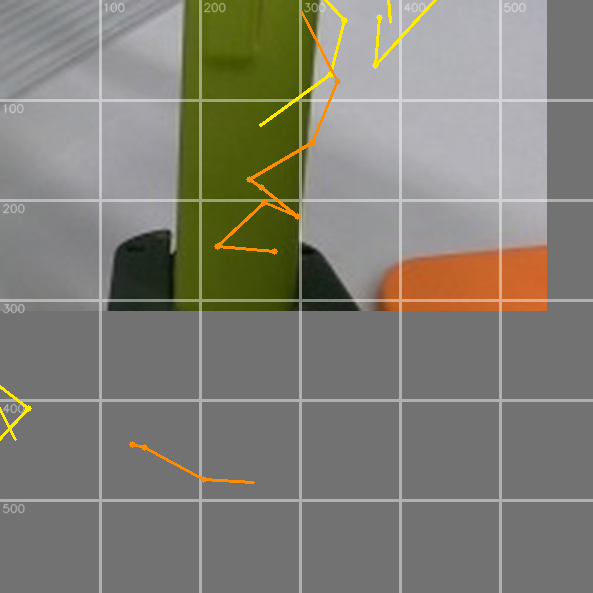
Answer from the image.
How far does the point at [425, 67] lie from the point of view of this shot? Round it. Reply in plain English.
30 cm from the camera.
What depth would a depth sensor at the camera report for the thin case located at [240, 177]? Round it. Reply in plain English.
8 cm, roughly.
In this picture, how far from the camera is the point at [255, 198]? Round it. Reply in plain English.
Roughly 8 cm.
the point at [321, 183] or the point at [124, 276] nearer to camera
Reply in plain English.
Closer: the point at [124, 276]
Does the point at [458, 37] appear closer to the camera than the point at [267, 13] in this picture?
Nope.
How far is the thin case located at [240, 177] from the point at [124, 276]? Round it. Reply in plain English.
They're about 2 cm apart.
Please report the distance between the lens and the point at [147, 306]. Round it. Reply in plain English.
Roughly 8 cm.
